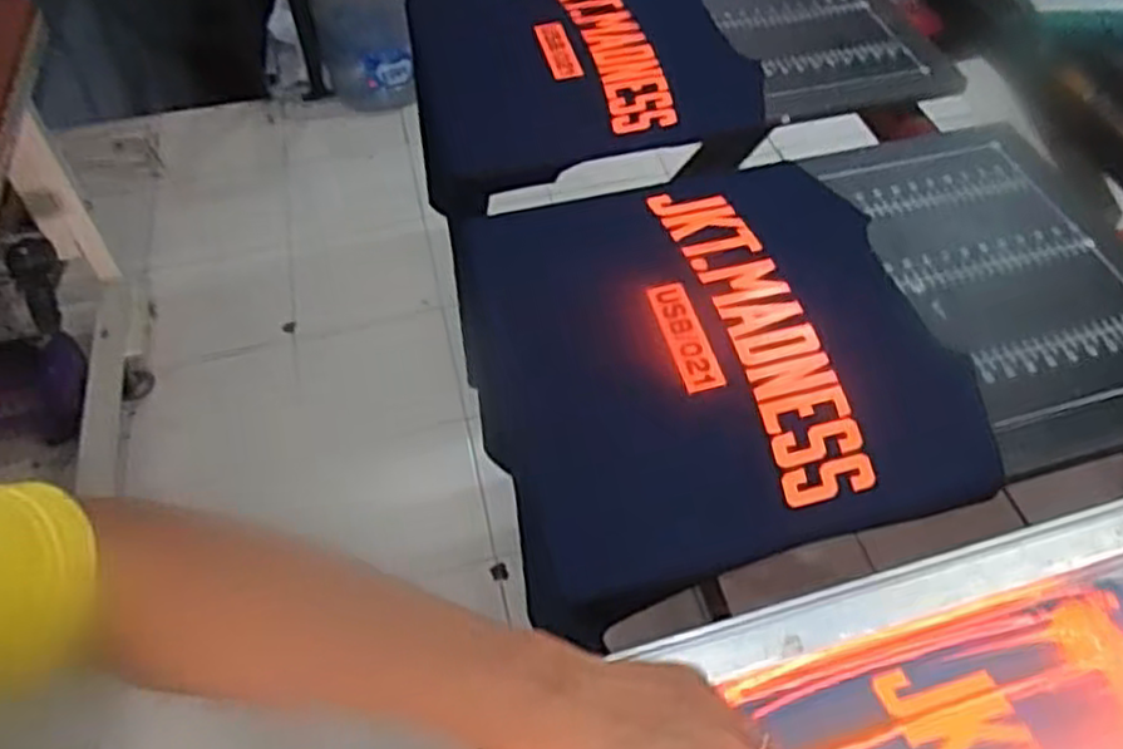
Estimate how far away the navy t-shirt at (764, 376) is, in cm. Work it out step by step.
Endpoints: (501, 466), (956, 351)
Physical size ~ 40.3 cm
Apparent size = sqrt((956 - 501)**2 + (466 - 351)**2) = 469 px
Focal length ~ 890 px
Distance from the camera = focal length * physical size / apparent size = 890 * 40.3 / 469 = 76.5 cm
